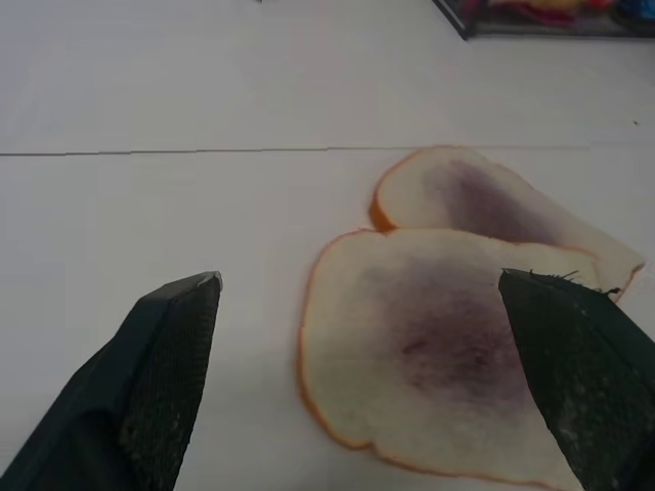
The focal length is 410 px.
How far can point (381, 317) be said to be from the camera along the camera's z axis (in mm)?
174

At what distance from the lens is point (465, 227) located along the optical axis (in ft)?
0.71

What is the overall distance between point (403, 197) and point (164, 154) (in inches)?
5.51

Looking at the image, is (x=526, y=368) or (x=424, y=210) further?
(x=424, y=210)

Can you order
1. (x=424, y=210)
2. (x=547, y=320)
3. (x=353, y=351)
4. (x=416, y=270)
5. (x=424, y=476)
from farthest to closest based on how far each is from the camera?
(x=424, y=210)
(x=416, y=270)
(x=353, y=351)
(x=424, y=476)
(x=547, y=320)

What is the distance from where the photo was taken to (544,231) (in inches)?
8.91

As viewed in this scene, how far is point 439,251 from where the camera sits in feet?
0.66

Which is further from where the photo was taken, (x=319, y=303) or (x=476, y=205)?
(x=476, y=205)

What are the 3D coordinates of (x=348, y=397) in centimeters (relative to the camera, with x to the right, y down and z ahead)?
(0.8, 5.7, 15.7)

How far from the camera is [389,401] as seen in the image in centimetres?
15.9

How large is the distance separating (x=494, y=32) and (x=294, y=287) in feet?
1.22

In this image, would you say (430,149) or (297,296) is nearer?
(297,296)

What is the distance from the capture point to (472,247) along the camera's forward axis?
207 mm

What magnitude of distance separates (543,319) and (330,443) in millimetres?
95

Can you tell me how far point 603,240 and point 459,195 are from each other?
87 millimetres

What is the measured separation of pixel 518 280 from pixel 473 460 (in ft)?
0.29

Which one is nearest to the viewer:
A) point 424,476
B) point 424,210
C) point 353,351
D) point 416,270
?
point 424,476

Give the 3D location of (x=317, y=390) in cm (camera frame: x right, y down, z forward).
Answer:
(-0.3, 5.4, 15.7)

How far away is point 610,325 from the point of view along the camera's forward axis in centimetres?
6.7

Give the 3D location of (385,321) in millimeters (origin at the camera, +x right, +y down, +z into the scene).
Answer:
(25, 30, 173)

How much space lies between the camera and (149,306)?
0.07 metres

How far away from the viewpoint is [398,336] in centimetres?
17.3

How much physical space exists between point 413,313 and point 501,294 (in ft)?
0.26
